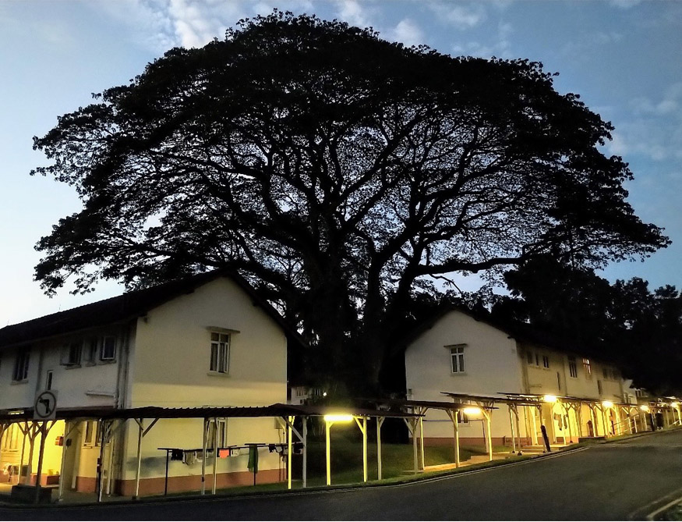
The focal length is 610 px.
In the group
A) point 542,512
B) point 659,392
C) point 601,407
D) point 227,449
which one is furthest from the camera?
point 659,392

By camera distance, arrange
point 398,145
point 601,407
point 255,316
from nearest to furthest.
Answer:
point 255,316
point 398,145
point 601,407

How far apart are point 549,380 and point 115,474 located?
83.1 ft

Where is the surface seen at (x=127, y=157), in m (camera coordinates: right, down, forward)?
(-9.48, -4.60, 26.97)

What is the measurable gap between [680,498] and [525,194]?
19219mm

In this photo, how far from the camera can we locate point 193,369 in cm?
2061

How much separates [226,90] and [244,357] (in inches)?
433

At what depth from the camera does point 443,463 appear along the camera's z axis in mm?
25266

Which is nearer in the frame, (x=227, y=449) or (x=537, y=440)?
(x=227, y=449)

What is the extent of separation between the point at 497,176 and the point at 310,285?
10791 millimetres

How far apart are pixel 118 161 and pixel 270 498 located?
17.3m

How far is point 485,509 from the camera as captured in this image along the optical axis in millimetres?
12523

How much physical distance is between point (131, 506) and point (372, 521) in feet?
22.6

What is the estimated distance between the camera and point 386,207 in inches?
1261

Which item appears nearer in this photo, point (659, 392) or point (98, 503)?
point (98, 503)

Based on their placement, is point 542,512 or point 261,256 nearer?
point 542,512

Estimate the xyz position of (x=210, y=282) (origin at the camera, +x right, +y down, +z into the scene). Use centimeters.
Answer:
(-467, 78, 2183)

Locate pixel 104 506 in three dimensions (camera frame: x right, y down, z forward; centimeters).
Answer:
(-596, 618, 1534)

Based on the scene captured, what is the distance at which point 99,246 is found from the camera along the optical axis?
94.9 ft

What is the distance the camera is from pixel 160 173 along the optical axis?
2797 centimetres

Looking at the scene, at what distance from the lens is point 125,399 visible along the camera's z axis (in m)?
18.7

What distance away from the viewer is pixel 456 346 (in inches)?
1348

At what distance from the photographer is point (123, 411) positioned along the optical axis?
16.0 m
